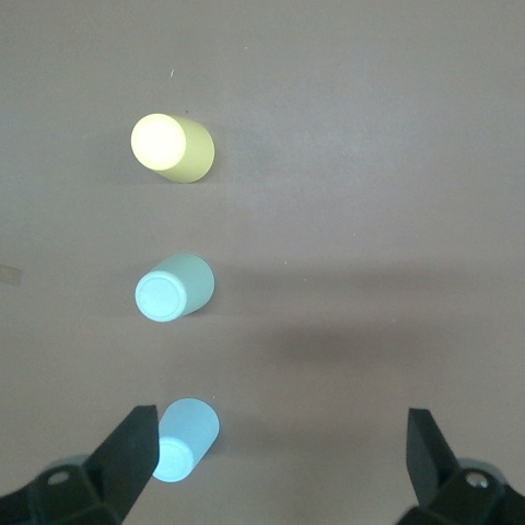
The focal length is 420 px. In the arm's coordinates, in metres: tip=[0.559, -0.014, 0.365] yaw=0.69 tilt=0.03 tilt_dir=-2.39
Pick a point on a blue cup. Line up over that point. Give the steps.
Blue cup: at (179, 284)
Going straight down, the gripper lands at: (311, 277)
Gap right in the image ≈ -0.137 m
Gap up in the image ≈ 0.005 m
Image right, in the arm's axes = (cos(yaw), sin(yaw)) = (cos(0.69), sin(0.69)) = (0.771, 0.637)
Image up, in the arm's axes = (-sin(yaw), cos(yaw)) = (-0.637, 0.771)
Move = gap right × image right + gap up × image up = -0.137 × (0.771, 0.637) + 0.005 × (-0.637, 0.771) = (-0.109, -0.083) m
New position = tip + move = (0.559, -0.014) + (-0.109, -0.083) = (0.450, -0.097) m
Length of the move = √((-0.109)² + (-0.083)²) = 0.137 m
Lined up to begin with (within 0.02 m)? 0.137 ≥ 0.02, so no
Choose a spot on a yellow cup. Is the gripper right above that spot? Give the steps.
Yellow cup: at (171, 144)
Going straight down, the gripper lands at: (311, 277)
Gap right in the image ≈ -0.136 m
Gap up in the image ≈ 0.148 m
Image right, in the arm's axes = (cos(yaw), sin(yaw)) = (cos(0.69), sin(0.69)) = (0.771, 0.637)
Image up, in the arm's axes = (-sin(yaw), cos(yaw)) = (-0.637, 0.771)
Move = gap right × image right + gap up × image up = -0.136 × (0.771, 0.637) + 0.148 × (-0.637, 0.771) = (-0.199, 0.027) m
New position = tip + move = (0.559, -0.014) + (-0.199, 0.027) = (0.360, 0.013) m
Length of the move = √((-0.199)² + 0.027²) = 0.201 m
Lined up (within 0.02 m)? 0.201 ≥ 0.02, so no
